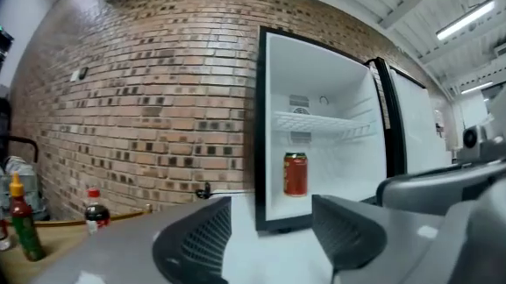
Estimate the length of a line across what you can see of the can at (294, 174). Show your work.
Physical size ≈ 6.0 cm
Opposite edges: (283, 174), (307, 174)
Size in pixels = 307 − 283 = 24 px
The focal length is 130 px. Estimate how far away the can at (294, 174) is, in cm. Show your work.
Depth = focal length × physical size ÷ size in pixels = 130 × 6.0 ÷ 24 = 32.5 cm
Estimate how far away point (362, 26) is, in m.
1.109
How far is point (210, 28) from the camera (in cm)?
67.3
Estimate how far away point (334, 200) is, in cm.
7.8
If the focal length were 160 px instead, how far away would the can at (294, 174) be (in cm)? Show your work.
Depth = focal length × physical size ÷ size in pixels = 160 × 6.0 ÷ 24 = 40.0 cm
